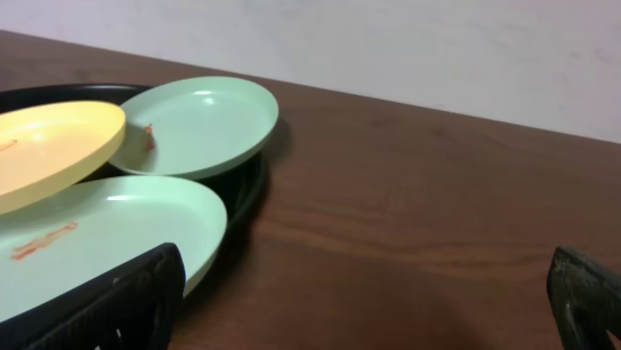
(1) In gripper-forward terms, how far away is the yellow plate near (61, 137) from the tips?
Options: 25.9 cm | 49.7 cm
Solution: 25.9 cm
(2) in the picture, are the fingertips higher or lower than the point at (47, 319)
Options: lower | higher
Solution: higher
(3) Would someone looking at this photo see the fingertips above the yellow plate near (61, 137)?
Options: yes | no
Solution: no
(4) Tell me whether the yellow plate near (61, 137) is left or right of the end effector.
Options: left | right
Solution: left
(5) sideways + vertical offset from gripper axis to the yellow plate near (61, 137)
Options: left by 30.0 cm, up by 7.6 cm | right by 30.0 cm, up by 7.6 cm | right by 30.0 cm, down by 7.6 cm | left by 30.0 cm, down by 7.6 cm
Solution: left by 30.0 cm, down by 7.6 cm
